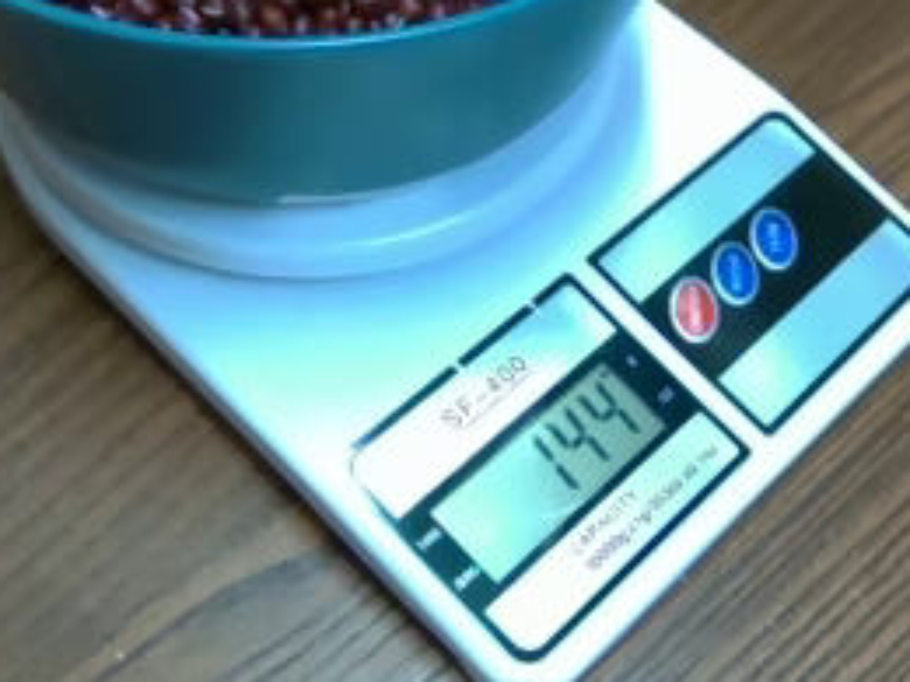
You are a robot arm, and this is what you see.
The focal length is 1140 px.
**In image coordinates, is the white scale at (537, 347) located right or left of the teal bowl at (320, 117)?**
right

**Hey, can you tell me if the display at (586, 435) is narrower than 9 mm?**
no

**Image question: is the teal bowl at (320, 117) up or down from the display at (586, 435)?**
up

**Given the white scale at (537, 347), is the teal bowl at (320, 117) down or up from it in the picture?**
up

**Determine if the display at (586, 435) sits right or left of the teal bowl at (320, 117) in the picture.**
right

